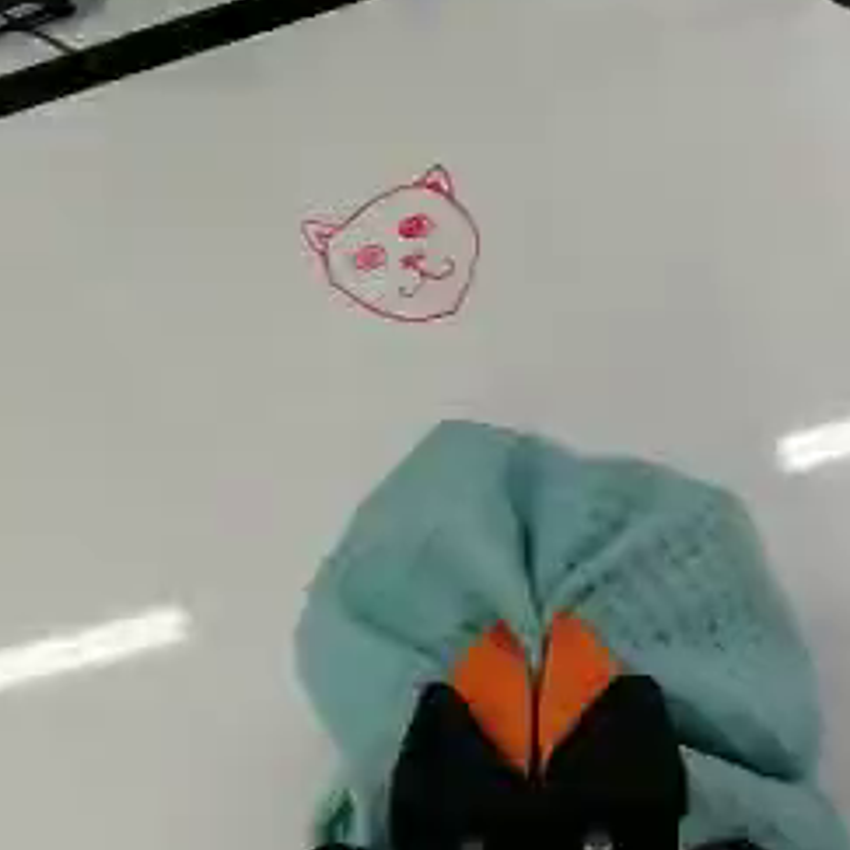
From the gripper camera's point of view, where exactly is the red cat-face drawing? Please answer with x, y, z in metres using the axes x right, y up, z backward.
[-0.061, 0.122, -0.392]
